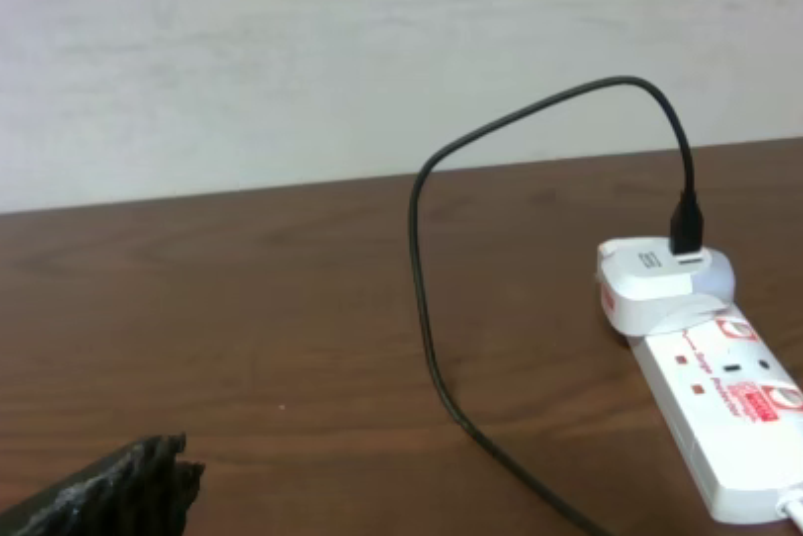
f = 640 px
1. quick check: the black plug left or right of the tool tip
Right.
2. How far left/right must the TCP travel to sit in line with the white adapter at x=665, y=289?
Right: 0.092 m.
3. Find the depth of the white adapter at x=665, y=289.
0.337 m.
4. How far in front of the tool tip does the black plug sit along the approach axis, ignoring sideways offset?
0.251 m.
